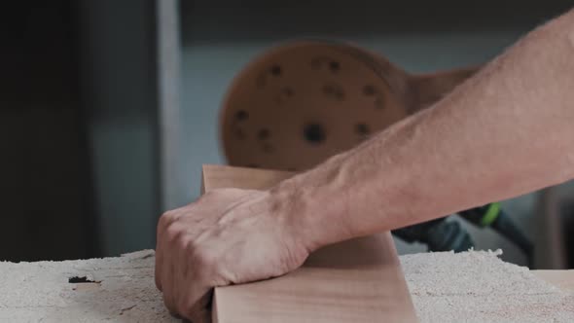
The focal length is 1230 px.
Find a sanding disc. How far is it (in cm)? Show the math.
Location: (307, 104)
Endpoints: (222, 129), (403, 75)
Apparent size = sqrt((403 - 222)^2 + (129 - 75)^2) = 189 px
Real size: about 14.7 cm
Depth = focal length * real size / apparent size = 1230 * 14.7 / 189 = 95.7 cm
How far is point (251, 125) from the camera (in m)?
0.98
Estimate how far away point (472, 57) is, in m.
1.27
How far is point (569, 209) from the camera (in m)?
1.12
